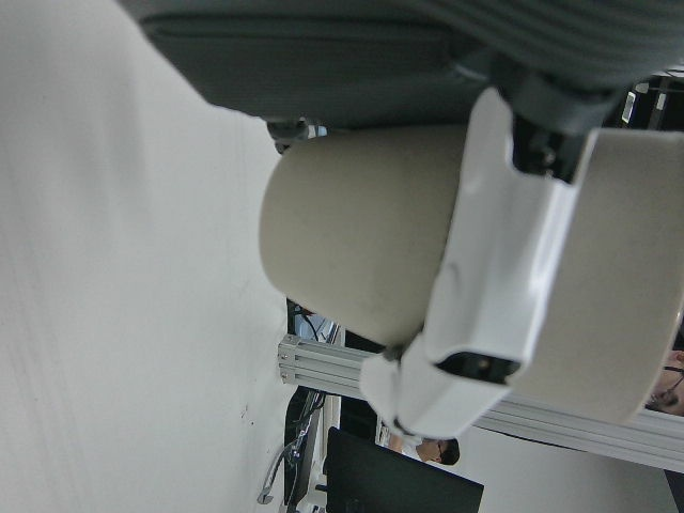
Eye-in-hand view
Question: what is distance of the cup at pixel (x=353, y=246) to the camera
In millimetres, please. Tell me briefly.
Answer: The camera is 112 mm from the cup at pixel (x=353, y=246).

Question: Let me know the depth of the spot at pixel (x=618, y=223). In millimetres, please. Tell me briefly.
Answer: Looks like 90 mm.

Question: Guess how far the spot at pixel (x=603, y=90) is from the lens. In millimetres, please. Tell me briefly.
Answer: Approximately 67 mm.

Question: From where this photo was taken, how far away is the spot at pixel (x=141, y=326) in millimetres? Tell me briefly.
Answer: Around 381 mm.

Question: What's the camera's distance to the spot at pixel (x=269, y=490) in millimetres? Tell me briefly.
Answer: Around 735 mm.

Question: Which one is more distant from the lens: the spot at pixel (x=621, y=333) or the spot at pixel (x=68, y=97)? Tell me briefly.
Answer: Looks like the spot at pixel (x=68, y=97).

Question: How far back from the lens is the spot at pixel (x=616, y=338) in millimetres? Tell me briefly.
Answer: Approximately 91 mm.

